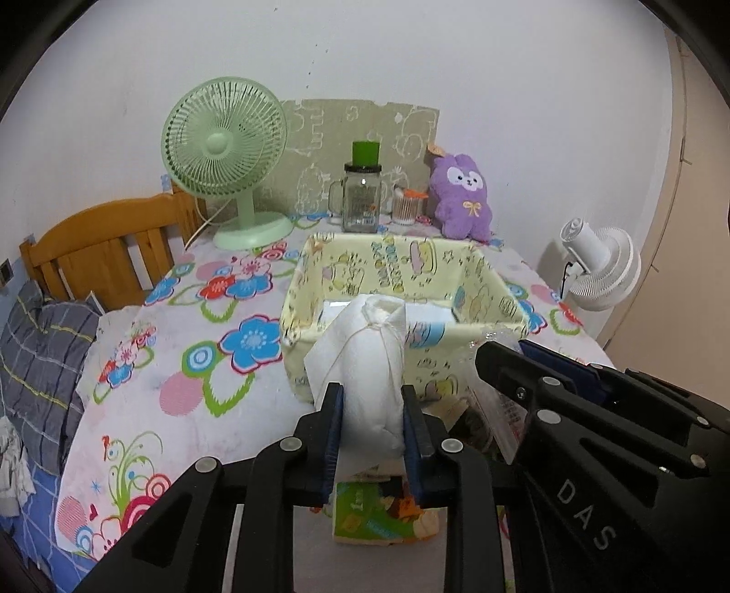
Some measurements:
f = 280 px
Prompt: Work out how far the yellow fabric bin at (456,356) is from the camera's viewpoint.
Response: 209 mm.

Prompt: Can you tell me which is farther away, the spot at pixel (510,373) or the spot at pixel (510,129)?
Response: The spot at pixel (510,129).

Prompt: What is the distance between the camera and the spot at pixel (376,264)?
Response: 318 mm.

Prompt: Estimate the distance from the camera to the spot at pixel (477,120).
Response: 522 mm.

